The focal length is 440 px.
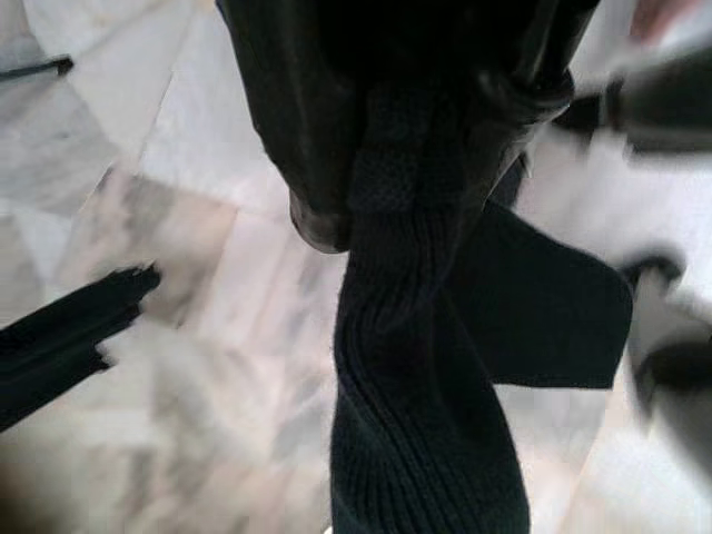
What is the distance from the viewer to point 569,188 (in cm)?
65.4

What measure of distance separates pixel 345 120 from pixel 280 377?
87.3 centimetres

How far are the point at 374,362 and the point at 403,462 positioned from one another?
0.015 meters

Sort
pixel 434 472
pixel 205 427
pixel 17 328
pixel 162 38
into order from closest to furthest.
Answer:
pixel 434 472
pixel 17 328
pixel 162 38
pixel 205 427

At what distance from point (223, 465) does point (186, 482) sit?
4.80 inches

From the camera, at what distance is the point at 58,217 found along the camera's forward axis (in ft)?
3.035

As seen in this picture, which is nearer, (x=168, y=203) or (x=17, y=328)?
(x=17, y=328)

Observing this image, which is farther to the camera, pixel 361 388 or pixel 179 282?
pixel 179 282

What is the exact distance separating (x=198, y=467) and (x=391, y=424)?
109.4cm

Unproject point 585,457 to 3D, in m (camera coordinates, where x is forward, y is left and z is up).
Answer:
(0.778, -0.408, -0.326)

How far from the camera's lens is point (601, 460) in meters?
0.773

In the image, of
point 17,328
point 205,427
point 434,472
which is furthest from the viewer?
point 205,427

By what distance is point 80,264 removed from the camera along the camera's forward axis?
93.9 centimetres

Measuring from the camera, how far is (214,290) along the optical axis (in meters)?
0.871

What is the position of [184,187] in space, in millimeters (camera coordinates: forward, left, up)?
(832, 323, 163)

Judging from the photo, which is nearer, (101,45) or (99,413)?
(101,45)

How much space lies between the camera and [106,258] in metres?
0.918

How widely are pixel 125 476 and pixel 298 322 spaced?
2.120 feet

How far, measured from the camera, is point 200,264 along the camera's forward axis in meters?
0.864

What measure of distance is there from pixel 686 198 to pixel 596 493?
53.6 cm

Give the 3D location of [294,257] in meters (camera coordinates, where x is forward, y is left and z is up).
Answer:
(0.816, 0.113, 0.030)

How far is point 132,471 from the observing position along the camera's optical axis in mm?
1060

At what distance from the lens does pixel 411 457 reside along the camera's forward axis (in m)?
0.061
